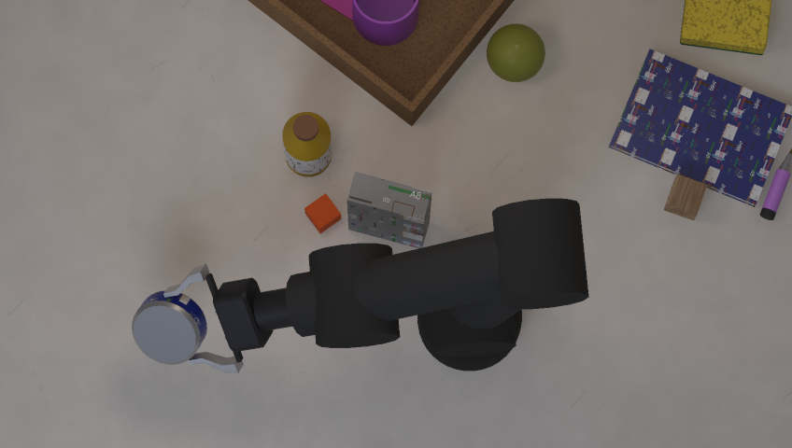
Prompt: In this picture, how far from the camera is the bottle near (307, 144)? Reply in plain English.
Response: 3.74m from the camera.

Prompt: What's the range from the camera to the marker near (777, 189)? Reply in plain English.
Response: 3.84m from the camera.

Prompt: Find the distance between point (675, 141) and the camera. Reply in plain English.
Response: The depth is 3.86m.

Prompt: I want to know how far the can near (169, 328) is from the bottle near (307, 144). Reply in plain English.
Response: My estimate is 0.28m.

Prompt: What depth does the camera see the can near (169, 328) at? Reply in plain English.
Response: Around 3.67m.

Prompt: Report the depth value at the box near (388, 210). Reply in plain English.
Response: It's roughly 3.68m from the lens.

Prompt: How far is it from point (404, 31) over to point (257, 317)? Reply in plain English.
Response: Just about 0.45m.

